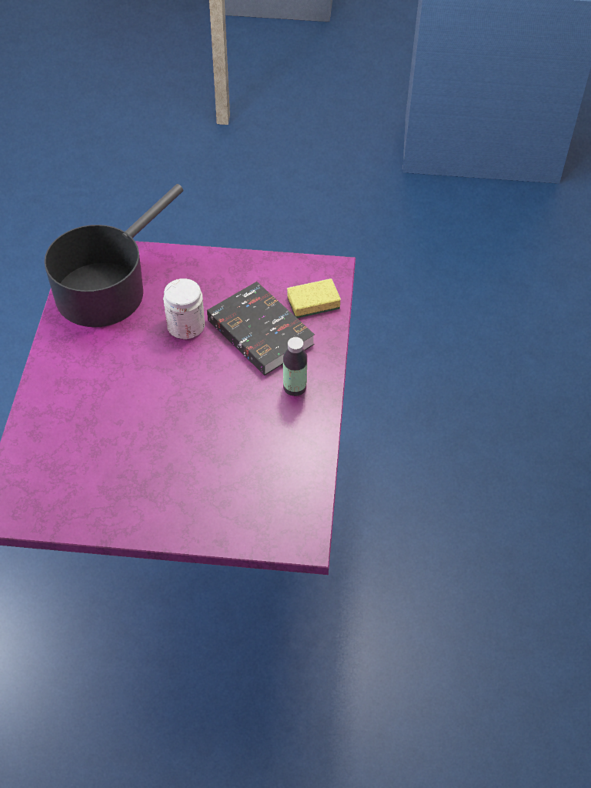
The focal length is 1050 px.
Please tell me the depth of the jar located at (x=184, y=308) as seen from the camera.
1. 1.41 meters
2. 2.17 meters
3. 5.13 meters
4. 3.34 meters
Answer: 2
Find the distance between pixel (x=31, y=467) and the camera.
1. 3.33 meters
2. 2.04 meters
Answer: 2
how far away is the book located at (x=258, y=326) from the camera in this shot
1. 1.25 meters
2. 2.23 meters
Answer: 2
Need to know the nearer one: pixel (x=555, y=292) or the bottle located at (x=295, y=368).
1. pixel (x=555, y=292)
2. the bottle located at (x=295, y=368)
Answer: 2
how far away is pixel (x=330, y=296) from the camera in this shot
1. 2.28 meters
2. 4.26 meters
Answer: 1
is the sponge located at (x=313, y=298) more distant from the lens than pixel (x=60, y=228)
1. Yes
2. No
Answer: 2
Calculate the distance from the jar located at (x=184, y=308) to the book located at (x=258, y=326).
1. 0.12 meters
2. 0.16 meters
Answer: 2
